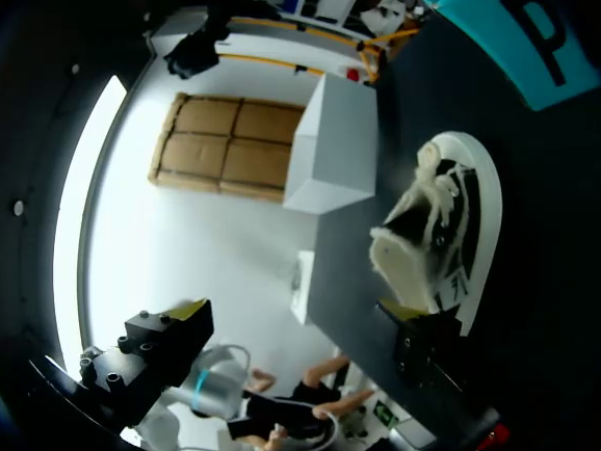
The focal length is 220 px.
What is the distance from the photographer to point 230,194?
1.541 meters

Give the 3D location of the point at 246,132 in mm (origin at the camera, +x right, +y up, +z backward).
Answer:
(-397, 697, -1515)

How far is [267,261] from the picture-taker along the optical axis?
5.159 feet

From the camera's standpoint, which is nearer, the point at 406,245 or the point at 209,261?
the point at 406,245

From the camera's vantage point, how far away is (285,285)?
1.590 m

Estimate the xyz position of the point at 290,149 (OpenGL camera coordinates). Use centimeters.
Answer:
(-7.2, 56.5, -156.5)

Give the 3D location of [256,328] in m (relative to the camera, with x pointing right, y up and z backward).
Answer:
(-0.330, -0.782, -1.515)

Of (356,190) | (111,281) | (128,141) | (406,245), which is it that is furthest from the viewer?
(128,141)

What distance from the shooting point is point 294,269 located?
1609 mm

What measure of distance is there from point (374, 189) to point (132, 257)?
5.618 feet

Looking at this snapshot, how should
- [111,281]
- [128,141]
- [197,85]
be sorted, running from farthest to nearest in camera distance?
[197,85], [128,141], [111,281]

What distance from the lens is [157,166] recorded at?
4.359ft

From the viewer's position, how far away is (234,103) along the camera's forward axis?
1.524 meters

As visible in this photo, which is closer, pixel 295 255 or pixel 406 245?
pixel 406 245

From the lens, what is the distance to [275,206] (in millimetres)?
1611

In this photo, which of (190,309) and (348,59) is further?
(348,59)

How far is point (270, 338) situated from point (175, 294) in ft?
2.614

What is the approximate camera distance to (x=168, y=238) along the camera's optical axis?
1.413m

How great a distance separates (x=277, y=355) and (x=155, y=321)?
177.4 cm

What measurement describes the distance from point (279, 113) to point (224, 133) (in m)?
0.461

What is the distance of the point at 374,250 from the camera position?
231 mm

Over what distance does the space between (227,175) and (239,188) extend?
0.448 ft

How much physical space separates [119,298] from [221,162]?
137.0 centimetres
